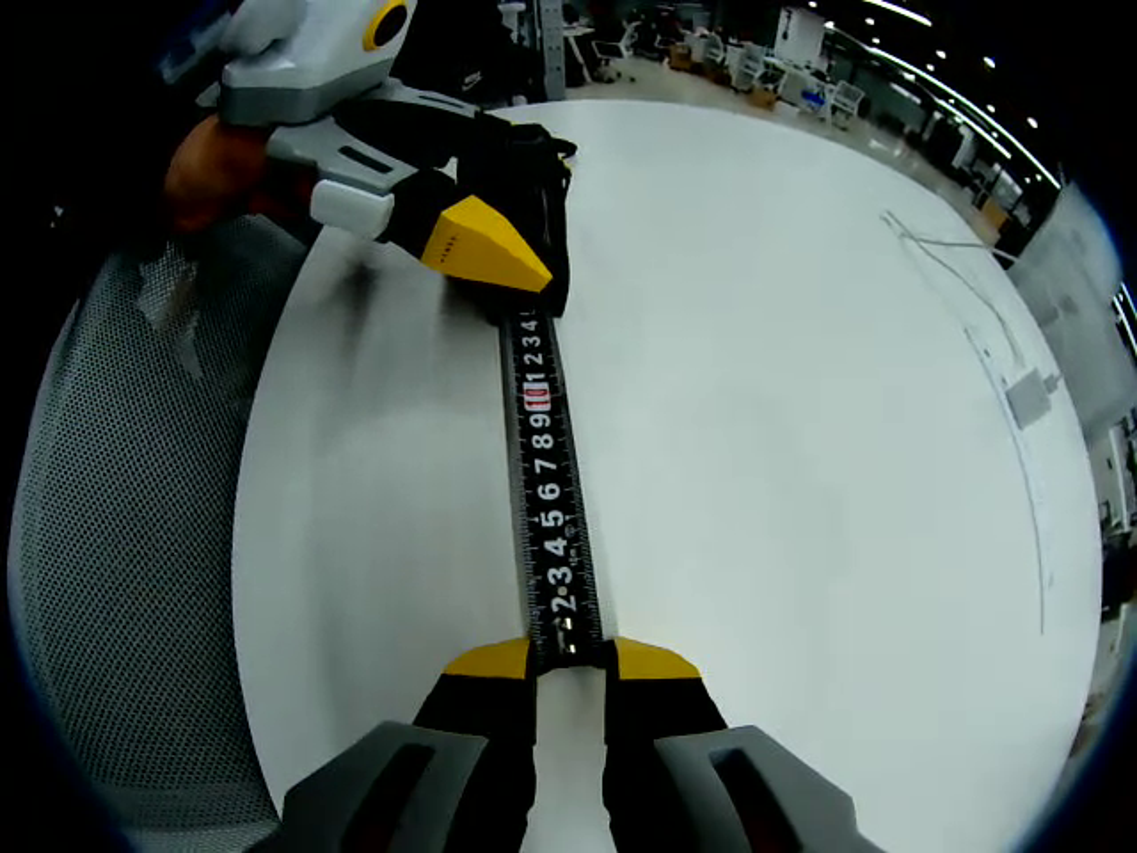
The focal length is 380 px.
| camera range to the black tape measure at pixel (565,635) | 104 millimeters. |
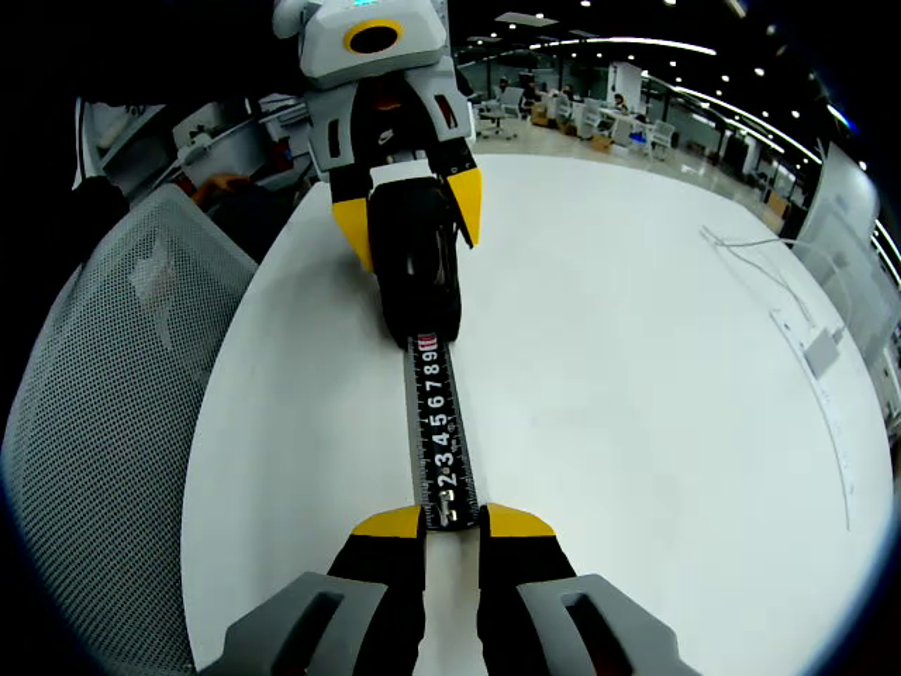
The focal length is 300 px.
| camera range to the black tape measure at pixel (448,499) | 115 millimeters. |
